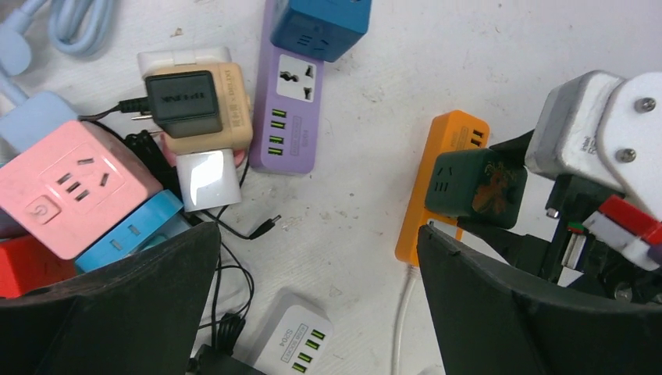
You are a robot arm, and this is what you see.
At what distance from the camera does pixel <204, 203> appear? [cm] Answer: 24.7 cm
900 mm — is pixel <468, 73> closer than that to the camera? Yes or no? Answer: yes
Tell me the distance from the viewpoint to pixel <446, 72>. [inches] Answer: 14.3 in
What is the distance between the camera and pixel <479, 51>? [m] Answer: 0.375 m
